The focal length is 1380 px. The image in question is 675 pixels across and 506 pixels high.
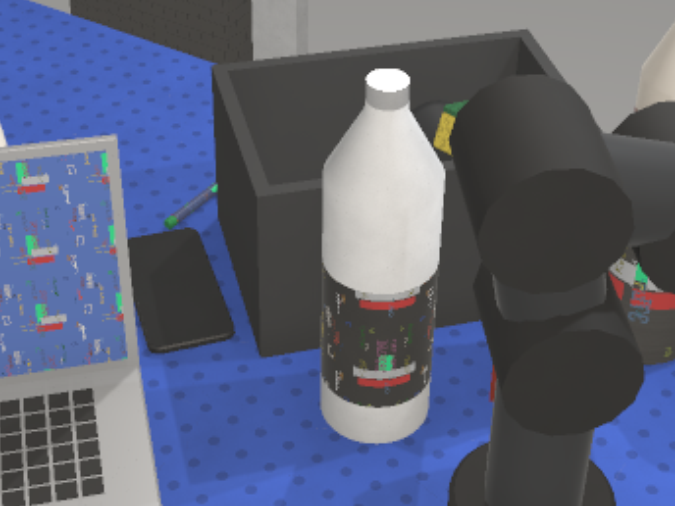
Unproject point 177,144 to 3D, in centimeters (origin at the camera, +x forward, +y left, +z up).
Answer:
(142.1, 16.4, 11.2)

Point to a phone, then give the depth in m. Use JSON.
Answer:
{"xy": [177, 293], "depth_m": 1.228}

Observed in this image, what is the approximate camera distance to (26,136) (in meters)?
1.428

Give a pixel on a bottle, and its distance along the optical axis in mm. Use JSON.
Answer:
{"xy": [379, 267], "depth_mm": 990}

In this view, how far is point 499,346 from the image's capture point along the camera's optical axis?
2.909ft

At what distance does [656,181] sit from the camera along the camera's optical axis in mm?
857

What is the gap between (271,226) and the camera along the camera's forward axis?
1.091 metres

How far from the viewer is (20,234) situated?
3.498ft

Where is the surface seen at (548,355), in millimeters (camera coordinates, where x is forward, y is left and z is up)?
(860, -131, -64)

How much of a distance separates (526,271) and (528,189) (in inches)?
2.40

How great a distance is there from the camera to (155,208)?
4.383 feet

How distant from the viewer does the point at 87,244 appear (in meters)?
1.083

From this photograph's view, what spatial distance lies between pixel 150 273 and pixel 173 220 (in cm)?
7.8

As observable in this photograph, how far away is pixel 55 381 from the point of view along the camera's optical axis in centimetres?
113.7
